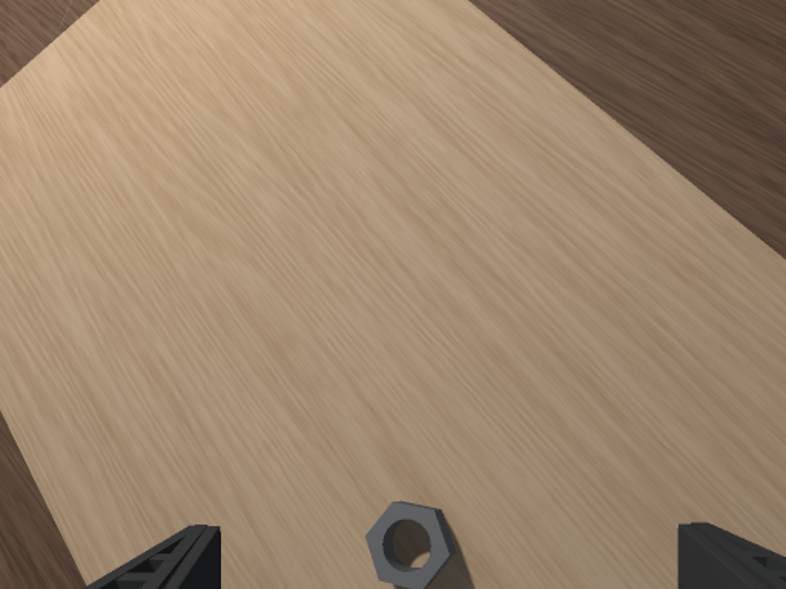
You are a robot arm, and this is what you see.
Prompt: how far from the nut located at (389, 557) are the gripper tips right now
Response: 11.9 cm

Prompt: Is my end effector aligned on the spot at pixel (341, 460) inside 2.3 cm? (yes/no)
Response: no

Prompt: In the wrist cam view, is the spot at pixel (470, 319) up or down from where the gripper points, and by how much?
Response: up by 3.4 cm

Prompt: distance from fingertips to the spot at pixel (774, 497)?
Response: 14.7 cm

